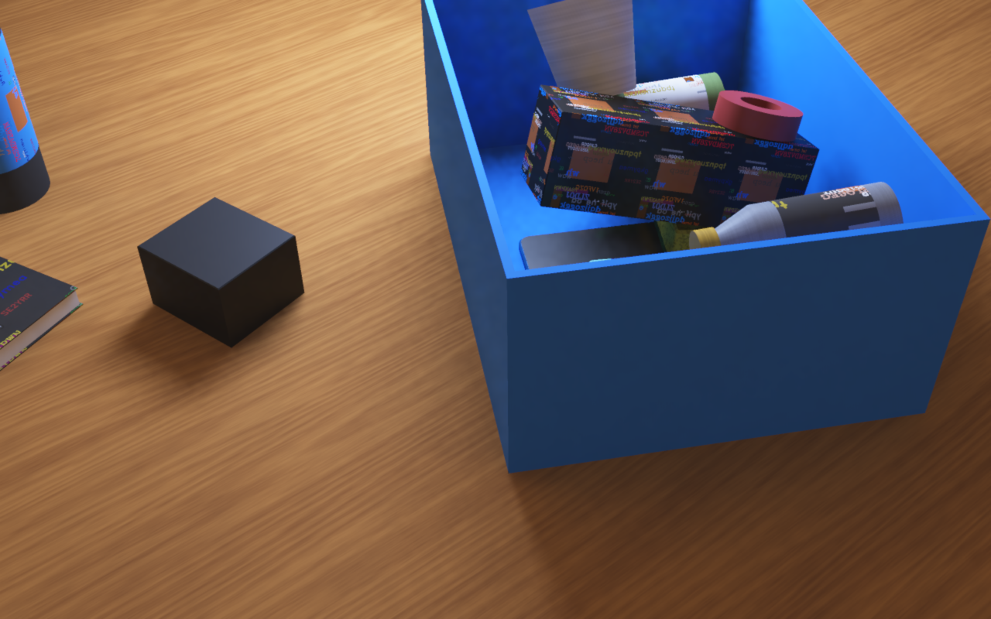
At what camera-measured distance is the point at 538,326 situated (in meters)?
0.683

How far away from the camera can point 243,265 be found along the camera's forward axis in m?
0.845

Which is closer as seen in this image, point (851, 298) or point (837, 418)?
point (851, 298)

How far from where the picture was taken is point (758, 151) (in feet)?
2.753

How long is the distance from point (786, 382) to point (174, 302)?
0.463m

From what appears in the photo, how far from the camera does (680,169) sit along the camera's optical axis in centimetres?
83.3

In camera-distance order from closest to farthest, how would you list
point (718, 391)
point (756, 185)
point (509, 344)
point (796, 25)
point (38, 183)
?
point (509, 344) → point (718, 391) → point (756, 185) → point (796, 25) → point (38, 183)

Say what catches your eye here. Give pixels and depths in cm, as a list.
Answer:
- cup (588, 44): 85.5 cm

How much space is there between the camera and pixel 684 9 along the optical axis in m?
1.007

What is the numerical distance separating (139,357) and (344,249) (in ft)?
0.631

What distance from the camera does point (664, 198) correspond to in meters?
0.842

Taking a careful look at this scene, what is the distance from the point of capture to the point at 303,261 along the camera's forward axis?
94.3 centimetres

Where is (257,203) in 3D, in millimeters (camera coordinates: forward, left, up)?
(1007, 211, 94)

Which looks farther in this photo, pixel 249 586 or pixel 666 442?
pixel 666 442

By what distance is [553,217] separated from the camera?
980mm

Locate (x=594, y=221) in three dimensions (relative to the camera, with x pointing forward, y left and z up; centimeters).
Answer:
(97.5, -8.5, 7.6)

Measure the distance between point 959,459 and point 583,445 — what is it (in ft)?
0.841

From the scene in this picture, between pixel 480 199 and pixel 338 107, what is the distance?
1.458ft
